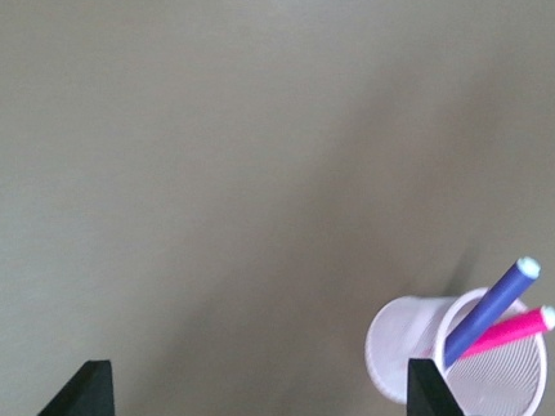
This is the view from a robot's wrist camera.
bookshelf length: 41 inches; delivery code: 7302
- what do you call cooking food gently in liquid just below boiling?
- simmering
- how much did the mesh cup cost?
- i can't tell its price from a photo.
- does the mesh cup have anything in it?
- yes, it does
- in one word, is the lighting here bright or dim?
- dim
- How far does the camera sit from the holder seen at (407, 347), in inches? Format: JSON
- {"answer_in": 14.7}
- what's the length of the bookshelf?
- 41 inches
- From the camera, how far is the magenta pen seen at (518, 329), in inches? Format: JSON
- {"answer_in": 13.1}
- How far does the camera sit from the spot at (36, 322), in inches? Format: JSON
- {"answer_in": 13.0}
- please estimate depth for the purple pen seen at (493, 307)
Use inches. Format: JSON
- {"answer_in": 12.7}
